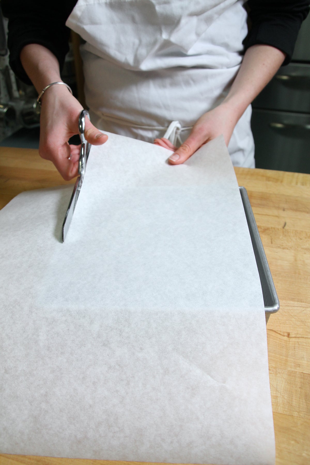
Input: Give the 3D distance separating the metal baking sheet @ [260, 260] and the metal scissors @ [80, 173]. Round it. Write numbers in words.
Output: Twenty-seven centimetres.
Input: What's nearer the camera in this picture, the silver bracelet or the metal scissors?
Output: The metal scissors.
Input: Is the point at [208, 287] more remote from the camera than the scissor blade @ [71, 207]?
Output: No.
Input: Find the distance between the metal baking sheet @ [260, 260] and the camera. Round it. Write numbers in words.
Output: Sixty-two centimetres.
